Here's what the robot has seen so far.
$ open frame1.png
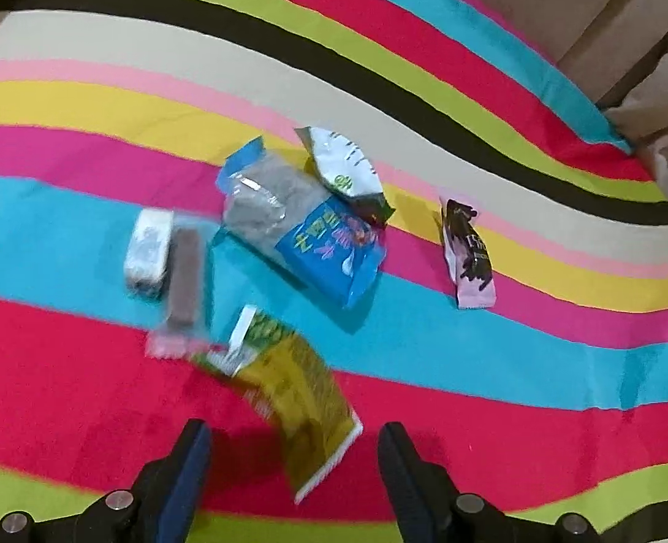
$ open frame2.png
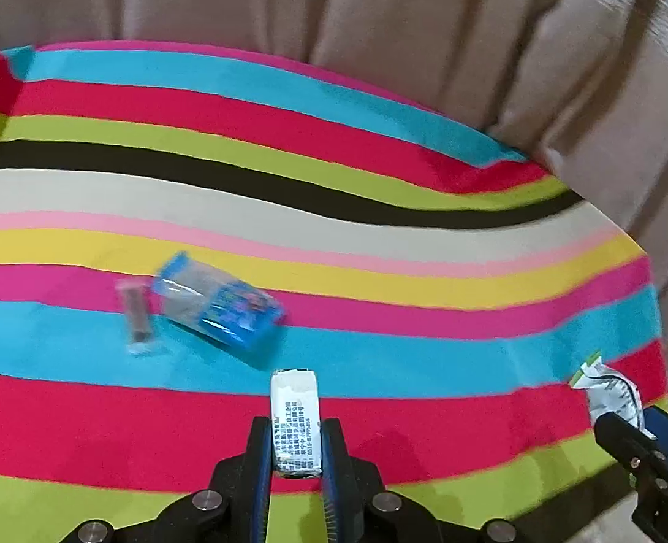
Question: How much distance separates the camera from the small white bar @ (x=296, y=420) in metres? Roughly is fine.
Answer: I'd estimate 0.11 m.

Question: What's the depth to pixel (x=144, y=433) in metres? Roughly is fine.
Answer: 0.18 m.

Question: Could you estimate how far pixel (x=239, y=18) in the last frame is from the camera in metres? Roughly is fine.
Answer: Its depth is about 0.41 m.

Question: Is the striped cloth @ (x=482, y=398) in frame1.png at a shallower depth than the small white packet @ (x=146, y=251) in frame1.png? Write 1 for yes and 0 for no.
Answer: 0

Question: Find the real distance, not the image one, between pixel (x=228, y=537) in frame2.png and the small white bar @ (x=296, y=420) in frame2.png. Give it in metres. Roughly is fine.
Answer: Straight line: 0.05 m.

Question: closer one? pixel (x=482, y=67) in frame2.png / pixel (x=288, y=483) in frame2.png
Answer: I'd say pixel (x=288, y=483) in frame2.png.

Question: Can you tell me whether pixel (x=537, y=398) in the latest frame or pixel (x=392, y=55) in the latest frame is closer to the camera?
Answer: Going with pixel (x=537, y=398) in the latest frame.

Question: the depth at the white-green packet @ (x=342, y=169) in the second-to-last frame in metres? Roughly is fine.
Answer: 0.19 m or so.

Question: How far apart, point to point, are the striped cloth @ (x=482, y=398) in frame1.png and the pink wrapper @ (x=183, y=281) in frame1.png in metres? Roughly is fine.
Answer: About 0.17 m apart.

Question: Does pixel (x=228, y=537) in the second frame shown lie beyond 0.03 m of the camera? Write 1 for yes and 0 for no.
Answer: 1

